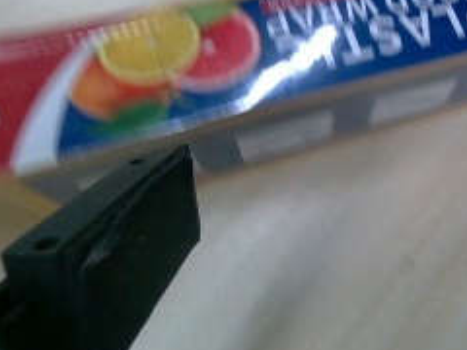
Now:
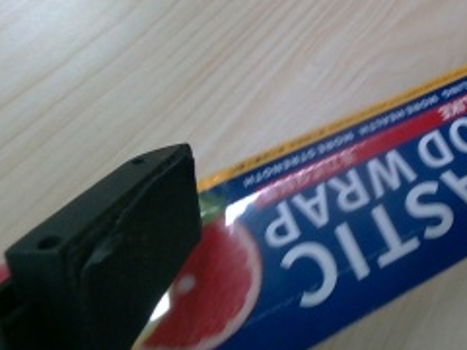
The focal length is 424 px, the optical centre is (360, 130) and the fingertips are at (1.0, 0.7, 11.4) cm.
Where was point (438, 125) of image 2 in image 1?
out of view
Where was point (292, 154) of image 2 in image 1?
out of view
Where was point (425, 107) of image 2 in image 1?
out of view
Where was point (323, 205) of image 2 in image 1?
[309, 15]
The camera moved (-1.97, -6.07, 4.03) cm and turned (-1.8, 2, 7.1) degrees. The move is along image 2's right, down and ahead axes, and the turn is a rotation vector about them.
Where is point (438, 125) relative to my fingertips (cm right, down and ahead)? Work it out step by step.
In image 1: out of view, so can't triangulate
Estimated depth ≈ 12.2 cm
Right of the camera = (x − centre x) × depth ÷ focal length = (438 − 360) × 12.2 ÷ 424 = 2.2 cm
Down from the camera = (y − centre y) × depth ÷ focal length = (125 − 130) × 12.2 ÷ 424 = -0.1 cm
Offset = (right, down, depth) − fingertips = (2.2, -0.1, 12.2) − (1.0, 0.7, 11.4) = (1.2, -0.8, 0.8) cm
Between the fingers? maybe
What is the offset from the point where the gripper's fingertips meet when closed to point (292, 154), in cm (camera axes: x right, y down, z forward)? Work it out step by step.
In image 1: out of view, so can't triangulate
Estimated depth ≈ 11.2 cm
Right of the camera = (x − centre x) × depth ÷ focal length = (292 − 360) × 11.2 ÷ 424 = -1.8 cm
Down from the camera = (y − centre y) × depth ÷ focal length = (154 − 130) × 11.2 ÷ 424 = 0.6 cm
Offset = (right, down, depth) − fingertips = (-1.8, 0.6, 11.2) − (1.0, 0.7, 11.4) = (-2.8, -0.1, -0.2) cm
Between the fingers? maybe
